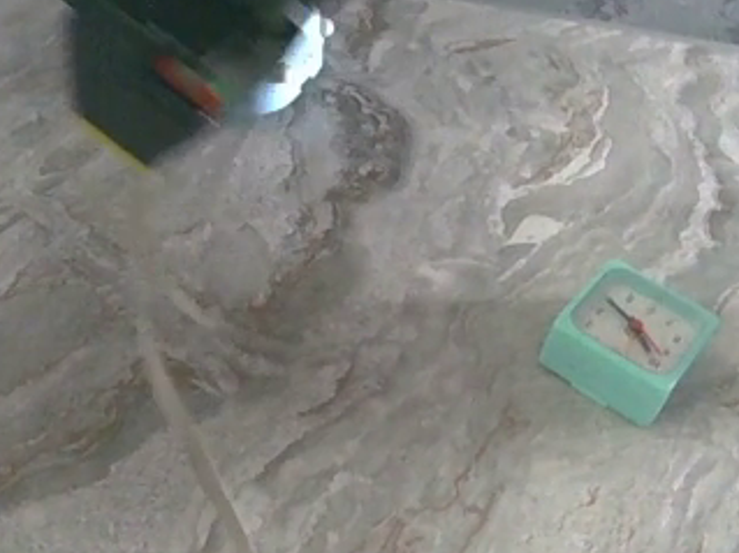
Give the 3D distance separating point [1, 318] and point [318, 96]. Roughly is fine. 256mm.
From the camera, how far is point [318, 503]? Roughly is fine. 392mm.
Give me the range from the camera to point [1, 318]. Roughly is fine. 450mm.
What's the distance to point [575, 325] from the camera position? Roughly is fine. 437mm.
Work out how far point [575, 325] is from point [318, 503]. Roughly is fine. 147mm.
